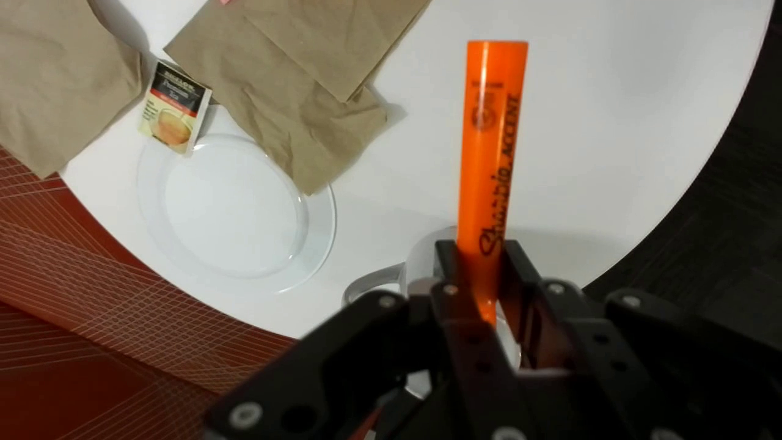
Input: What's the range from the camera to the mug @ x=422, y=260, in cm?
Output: 34.2 centimeters
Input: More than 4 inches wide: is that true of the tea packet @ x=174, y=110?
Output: no
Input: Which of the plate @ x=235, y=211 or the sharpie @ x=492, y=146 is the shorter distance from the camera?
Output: the sharpie
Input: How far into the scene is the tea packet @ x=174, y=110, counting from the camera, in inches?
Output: 14.3 inches
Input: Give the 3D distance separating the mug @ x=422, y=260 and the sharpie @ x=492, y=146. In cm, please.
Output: 21.5 centimeters
